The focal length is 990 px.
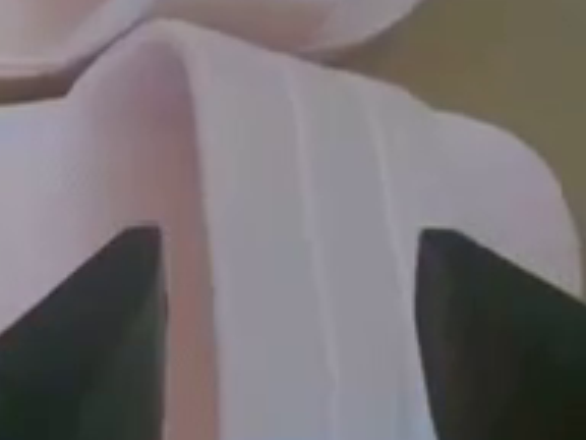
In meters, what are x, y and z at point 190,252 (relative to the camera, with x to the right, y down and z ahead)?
(-0.019, 0.005, 0.180)

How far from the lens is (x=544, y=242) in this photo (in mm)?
246

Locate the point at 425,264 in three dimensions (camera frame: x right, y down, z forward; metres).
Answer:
(0.014, 0.004, 0.109)

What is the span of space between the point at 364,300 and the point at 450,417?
98 mm

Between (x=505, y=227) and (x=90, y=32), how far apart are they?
105mm

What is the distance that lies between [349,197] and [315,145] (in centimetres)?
1.2

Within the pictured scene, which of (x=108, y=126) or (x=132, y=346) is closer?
(x=132, y=346)

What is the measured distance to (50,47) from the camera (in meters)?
0.208

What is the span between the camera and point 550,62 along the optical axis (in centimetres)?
32.8

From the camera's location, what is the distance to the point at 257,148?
0.190 metres

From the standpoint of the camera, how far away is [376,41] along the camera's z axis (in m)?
0.298

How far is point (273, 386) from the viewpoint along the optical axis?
7.04 inches

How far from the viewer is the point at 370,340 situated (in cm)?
19.6

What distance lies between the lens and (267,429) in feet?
0.581

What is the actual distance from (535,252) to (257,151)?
0.085m

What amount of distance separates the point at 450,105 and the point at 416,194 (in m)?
0.093

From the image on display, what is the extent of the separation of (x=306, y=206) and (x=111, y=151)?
4.1 centimetres

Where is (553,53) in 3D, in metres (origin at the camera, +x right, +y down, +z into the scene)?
(0.085, -0.055, 0.331)

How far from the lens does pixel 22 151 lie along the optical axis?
203mm
